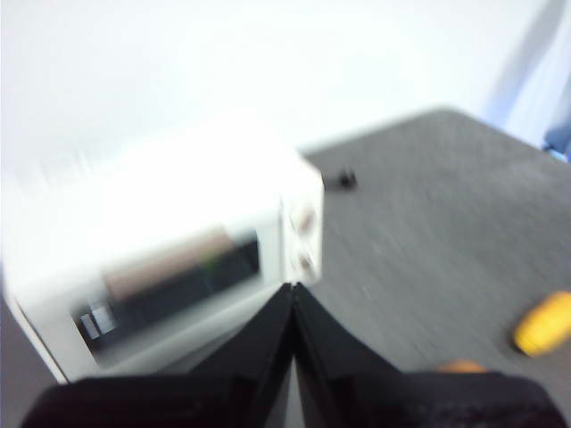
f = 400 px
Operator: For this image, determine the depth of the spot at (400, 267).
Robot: ~0.678 m
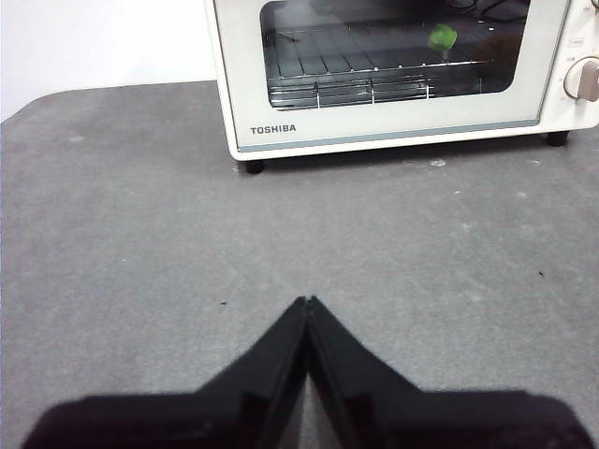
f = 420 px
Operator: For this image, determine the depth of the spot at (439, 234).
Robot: ~0.336 m
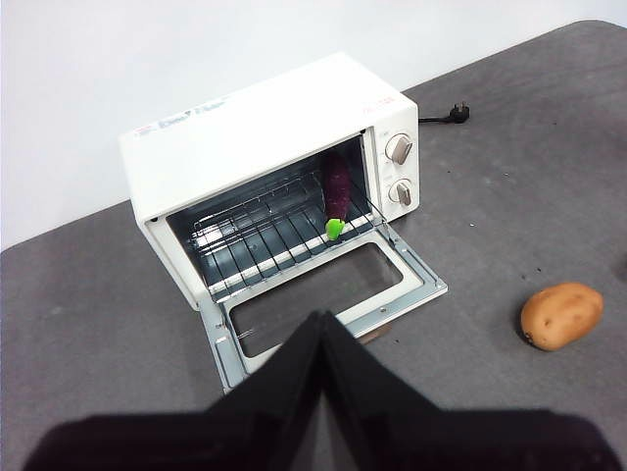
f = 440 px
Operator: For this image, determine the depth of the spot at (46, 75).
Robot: ~0.699 m
